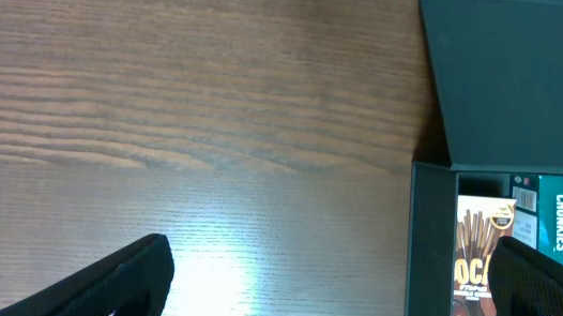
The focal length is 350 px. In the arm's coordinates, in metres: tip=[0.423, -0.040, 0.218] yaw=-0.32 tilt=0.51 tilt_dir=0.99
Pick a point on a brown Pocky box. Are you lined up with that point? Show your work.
Brown Pocky box: pixel (483, 212)
Going straight down, the gripper lands at: (291, 175)
Offset right in the picture ≈ 0.168 m
Offset up in the picture ≈ -0.031 m
Picture right, in the arm's axes = (cos(yaw), sin(yaw)) = (cos(-0.32), sin(-0.32)) = (0.949, -0.315)
Picture up, in the arm's axes = (-sin(yaw), cos(yaw)) = (0.315, 0.949)
Move = offset right * picture right + offset up * picture up = 0.168 * (0.949, -0.315) + (-0.031) * (0.315, 0.949) = (0.150, -0.082) m
Goal = tip + move = (0.423, -0.040) + (0.150, -0.082) = (0.573, -0.122) m
Length of the move = sqrt(0.150^2 + (-0.082)^2) = 0.171 m
Lined up (within 0.02 m)? 0.171 >= 0.02, so no
